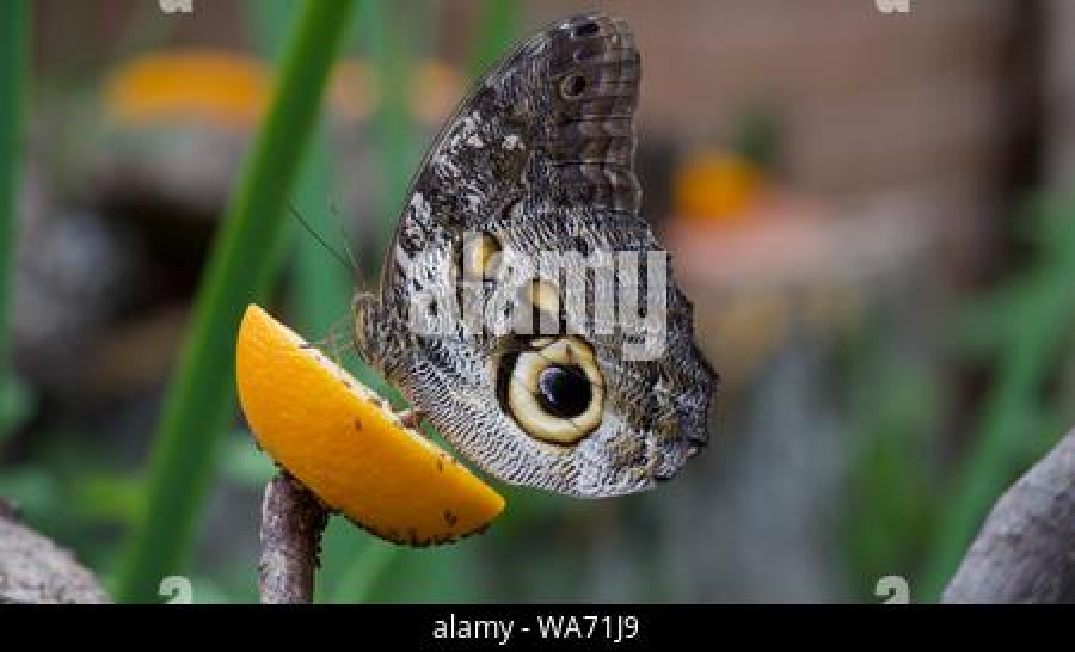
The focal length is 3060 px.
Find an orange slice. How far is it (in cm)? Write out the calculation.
Location: (352, 443)
Endpoints: (237, 349), (469, 533)
Size in pixels = √((469 − 237)² + (533 − 349)²) = 296 px
Actual size ≈ 5.9 cm
Distance from the camera = focal length × actual size ÷ size in pixels = 3060 × 5.9 ÷ 296 = 61.0 cm
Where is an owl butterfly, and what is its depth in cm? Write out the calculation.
Location: (493, 273)
Endpoints: (526, 44), (564, 493)
Size in pixels = √((564 − 526)² + (493 − 44)²) = 451 px
Actual size ≈ 9.8 cm
Distance from the camera = focal length × actual size ÷ size in pixels = 3060 × 9.8 ÷ 451 = 66.5 cm
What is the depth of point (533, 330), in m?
0.660
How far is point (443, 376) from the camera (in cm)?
66.6
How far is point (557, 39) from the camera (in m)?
0.677
